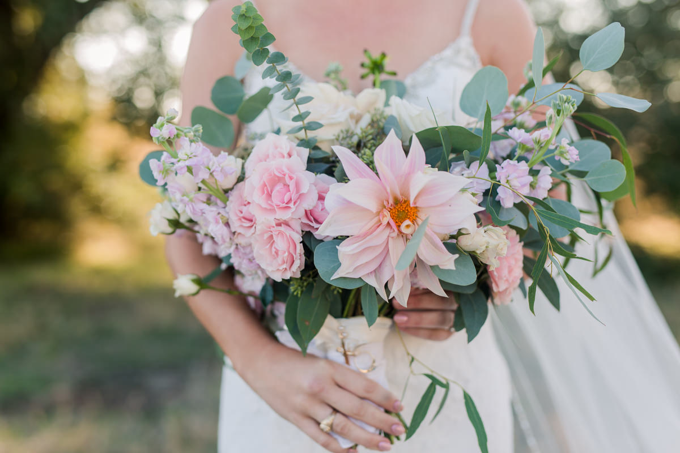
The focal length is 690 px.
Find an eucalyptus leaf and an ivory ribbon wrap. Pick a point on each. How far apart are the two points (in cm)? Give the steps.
Eucalyptus leaf: at (621, 143), depth ≈ 68.6 cm
Ivory ribbon wrap: at (349, 347), depth ≈ 74.3 cm
Offset in the image plane ≈ 34.1 cm
Depth offset = 74.3 − 68.6 = 5.7 cm
Straight-line distance = √(offset in the image plane² + depth offset²) = √(34.1² + 5.7²) = 34.6 cm
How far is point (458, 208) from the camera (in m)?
0.553
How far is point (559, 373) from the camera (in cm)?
105.7
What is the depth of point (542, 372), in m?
1.075
